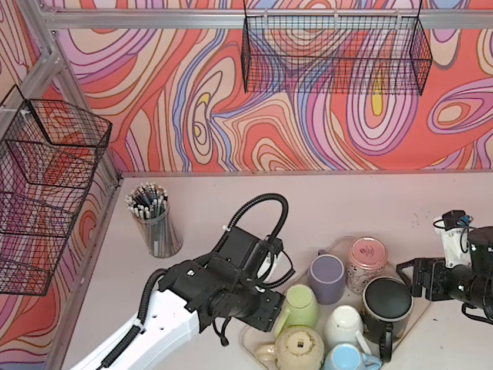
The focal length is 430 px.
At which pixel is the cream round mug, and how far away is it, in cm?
(297, 352), 80.5 cm
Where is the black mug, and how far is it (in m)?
(385, 314), 0.826 m
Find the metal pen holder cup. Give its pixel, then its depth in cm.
(162, 237), 100.8 cm
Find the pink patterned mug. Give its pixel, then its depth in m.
(366, 256), 0.919 m
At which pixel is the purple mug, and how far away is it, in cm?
(326, 272), 92.9 cm
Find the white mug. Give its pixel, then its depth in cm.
(344, 325), 82.2 cm
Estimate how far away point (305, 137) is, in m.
1.183
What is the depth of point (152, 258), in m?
1.049
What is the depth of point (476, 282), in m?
0.645
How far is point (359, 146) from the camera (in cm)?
120.8
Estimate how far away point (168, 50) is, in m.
0.984
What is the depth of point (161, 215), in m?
0.958
